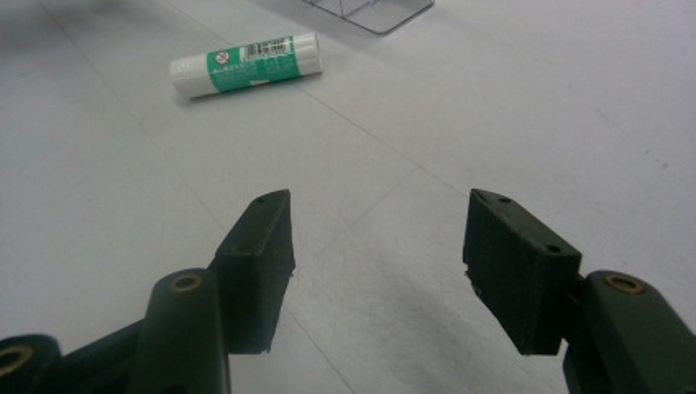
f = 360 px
Next: overall length of the glue stick. [metres]
=> around 0.096 metres
How far away from the viewer does the glue stick sit? [metres]
=> around 0.223 metres
How wide is the glue stick, so I know how far to open the claw? [metres]
=> around 0.024 metres
